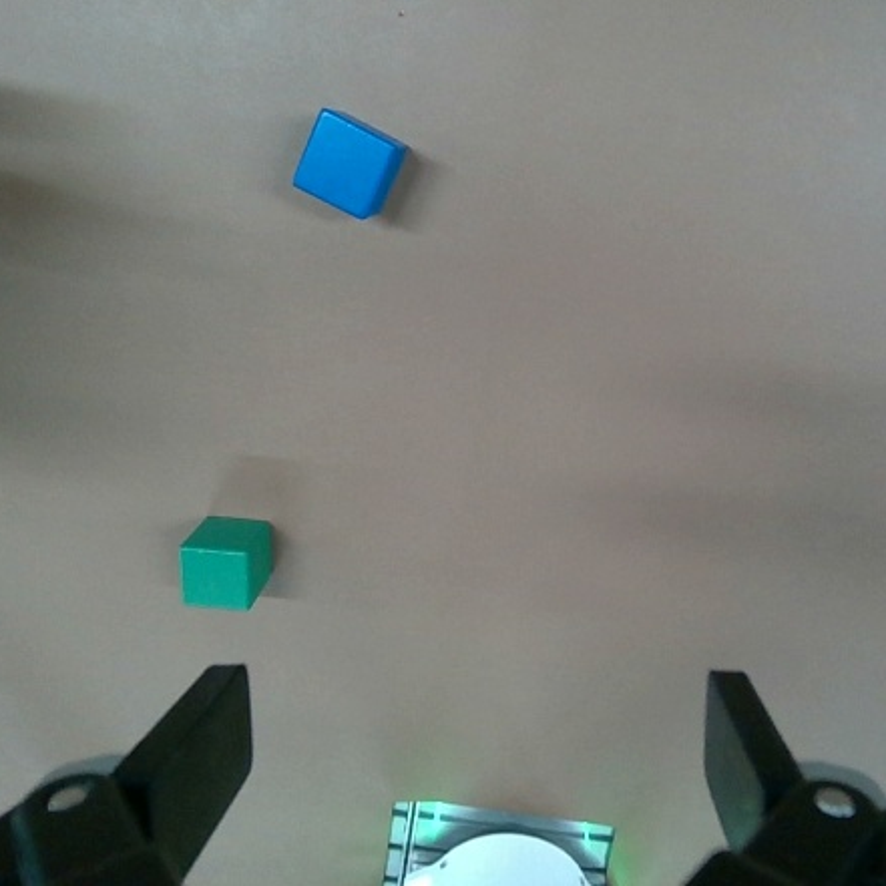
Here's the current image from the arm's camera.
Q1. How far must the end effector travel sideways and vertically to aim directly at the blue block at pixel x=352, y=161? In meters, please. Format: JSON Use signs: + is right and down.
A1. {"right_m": -0.097, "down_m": -0.171}

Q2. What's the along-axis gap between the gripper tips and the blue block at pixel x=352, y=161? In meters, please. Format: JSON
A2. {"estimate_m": 0.326}

